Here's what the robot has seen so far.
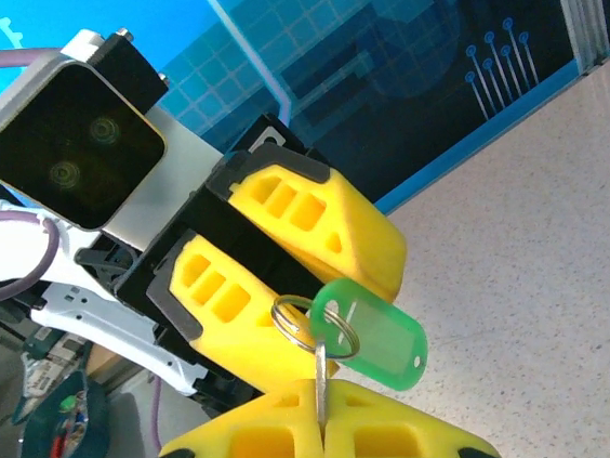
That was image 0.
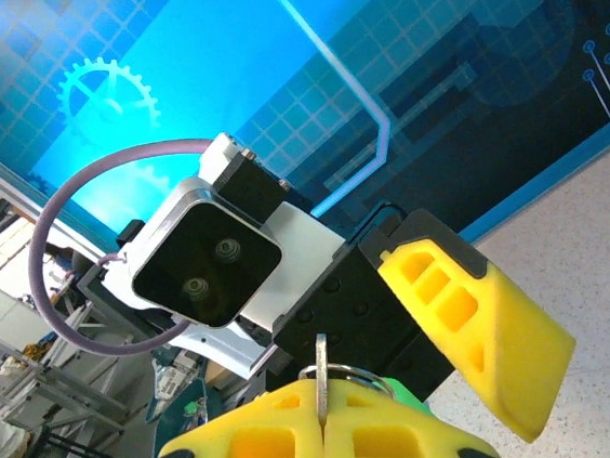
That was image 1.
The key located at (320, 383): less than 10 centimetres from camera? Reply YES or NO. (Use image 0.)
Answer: YES
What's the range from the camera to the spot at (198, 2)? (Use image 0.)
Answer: About 61.1 centimetres from the camera.
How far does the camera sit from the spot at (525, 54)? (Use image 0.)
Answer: It's roughly 75.1 centimetres from the lens.
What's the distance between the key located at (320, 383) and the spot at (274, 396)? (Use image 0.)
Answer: 1.1 centimetres or so.
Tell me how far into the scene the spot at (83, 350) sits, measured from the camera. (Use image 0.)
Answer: The depth is 97.2 centimetres.
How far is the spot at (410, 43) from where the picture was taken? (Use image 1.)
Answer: 64.3 centimetres from the camera.
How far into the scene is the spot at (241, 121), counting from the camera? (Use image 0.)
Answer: Estimated at 70.2 centimetres.
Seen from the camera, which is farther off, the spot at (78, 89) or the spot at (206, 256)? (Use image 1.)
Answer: I think the spot at (78, 89).
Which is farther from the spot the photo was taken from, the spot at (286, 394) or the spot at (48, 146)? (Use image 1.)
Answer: The spot at (48, 146) is more distant.
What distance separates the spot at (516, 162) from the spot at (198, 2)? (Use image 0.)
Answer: Close to 53.3 centimetres.
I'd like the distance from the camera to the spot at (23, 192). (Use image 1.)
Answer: That's 71.4 centimetres.
